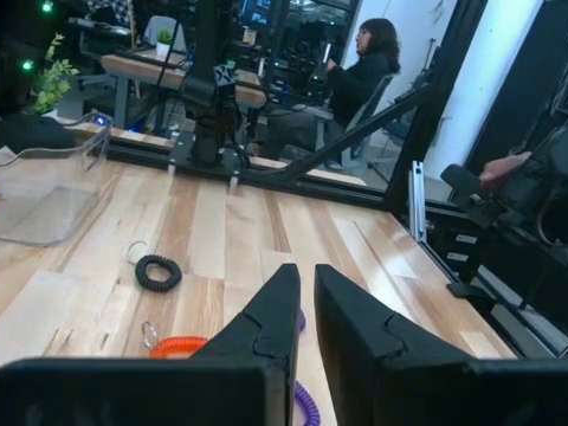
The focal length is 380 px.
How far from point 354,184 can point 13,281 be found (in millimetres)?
592

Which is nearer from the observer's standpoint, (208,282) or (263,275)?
(208,282)

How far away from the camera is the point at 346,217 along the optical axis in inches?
25.99

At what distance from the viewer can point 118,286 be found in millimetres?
353

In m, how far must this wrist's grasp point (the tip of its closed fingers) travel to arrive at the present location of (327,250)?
0.42

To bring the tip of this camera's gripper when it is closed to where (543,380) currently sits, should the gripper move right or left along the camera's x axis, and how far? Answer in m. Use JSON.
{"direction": "right", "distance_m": 0.017}

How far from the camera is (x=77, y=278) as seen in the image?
13.72 inches

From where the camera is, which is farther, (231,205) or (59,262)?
(231,205)

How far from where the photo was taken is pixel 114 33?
10.999 ft

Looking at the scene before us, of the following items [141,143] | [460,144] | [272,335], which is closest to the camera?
[272,335]

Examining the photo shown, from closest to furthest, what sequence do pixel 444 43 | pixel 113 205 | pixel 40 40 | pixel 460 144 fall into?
pixel 40 40
pixel 113 205
pixel 444 43
pixel 460 144

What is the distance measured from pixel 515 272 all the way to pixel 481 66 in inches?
65.29

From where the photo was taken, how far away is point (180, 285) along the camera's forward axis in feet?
1.24

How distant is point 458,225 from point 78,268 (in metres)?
0.67

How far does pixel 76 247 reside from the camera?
1.282 feet

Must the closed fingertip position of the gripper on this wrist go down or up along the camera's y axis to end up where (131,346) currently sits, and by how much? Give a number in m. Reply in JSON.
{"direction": "down", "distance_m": 0.084}

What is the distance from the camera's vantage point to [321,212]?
25.76 inches

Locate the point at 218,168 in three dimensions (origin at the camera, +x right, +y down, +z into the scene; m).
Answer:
(-0.112, -0.075, 0.651)

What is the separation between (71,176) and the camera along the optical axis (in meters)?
0.39

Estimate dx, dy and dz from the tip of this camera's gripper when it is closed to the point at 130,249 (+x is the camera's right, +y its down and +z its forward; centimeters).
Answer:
(-17.5, 1.9, 30.4)

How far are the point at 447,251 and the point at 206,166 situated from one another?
50.4 centimetres

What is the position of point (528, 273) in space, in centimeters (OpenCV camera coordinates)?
(151.9, 38.0, 240.5)

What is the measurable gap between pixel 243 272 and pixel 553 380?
1.321 feet

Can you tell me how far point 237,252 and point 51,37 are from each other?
29.5 centimetres

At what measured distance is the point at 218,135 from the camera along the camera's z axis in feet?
2.08

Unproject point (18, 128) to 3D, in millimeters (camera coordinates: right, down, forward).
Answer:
(-248, -79, 349)
